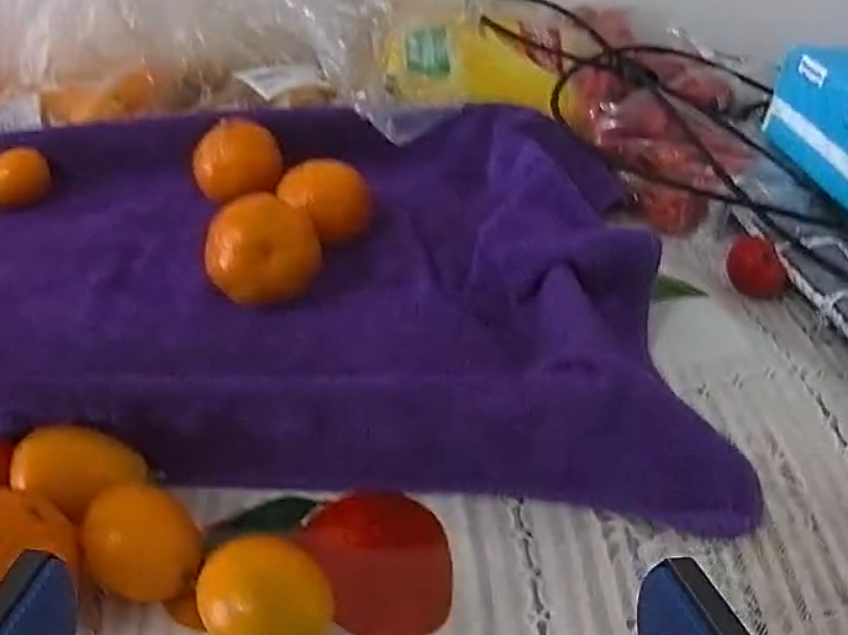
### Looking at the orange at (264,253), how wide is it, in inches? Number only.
1.7

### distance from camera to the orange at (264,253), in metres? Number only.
0.276

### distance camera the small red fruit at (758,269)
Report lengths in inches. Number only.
11.4

